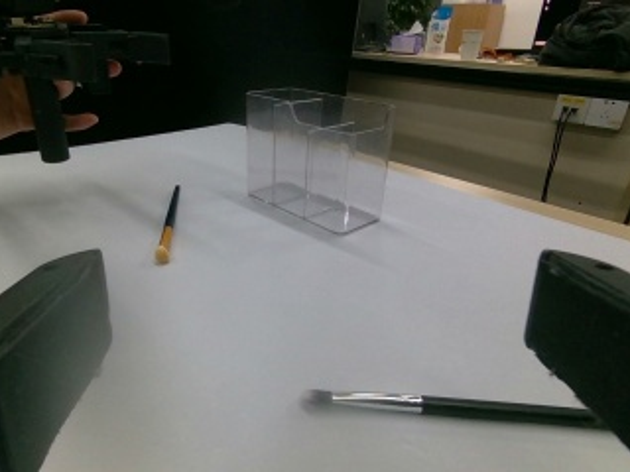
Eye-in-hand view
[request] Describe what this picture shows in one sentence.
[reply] Two brushes and a clear divided container are on a white table, with dark gripper jaws at the sides and another gripper held by a hand at the upper left.
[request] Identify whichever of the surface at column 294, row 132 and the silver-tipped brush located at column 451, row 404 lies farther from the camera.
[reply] The surface at column 294, row 132.
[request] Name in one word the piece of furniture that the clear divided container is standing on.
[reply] Table
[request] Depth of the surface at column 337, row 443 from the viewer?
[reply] 179 millimeters.
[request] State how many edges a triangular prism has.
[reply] A triangular prism has nine edges.
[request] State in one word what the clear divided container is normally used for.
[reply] Storage
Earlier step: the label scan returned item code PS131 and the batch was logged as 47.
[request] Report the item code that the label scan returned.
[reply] Item code PS131
